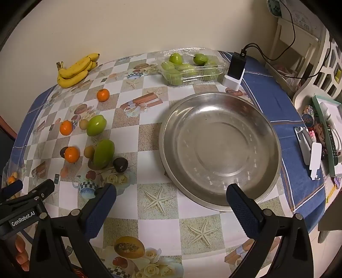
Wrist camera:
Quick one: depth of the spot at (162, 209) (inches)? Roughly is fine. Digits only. 8
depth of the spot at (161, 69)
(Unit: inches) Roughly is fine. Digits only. 12
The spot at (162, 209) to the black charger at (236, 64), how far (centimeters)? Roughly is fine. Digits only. 35
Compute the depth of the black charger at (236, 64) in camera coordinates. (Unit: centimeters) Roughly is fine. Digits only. 24
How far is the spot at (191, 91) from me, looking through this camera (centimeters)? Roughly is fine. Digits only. 30
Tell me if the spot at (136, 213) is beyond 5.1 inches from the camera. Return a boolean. True
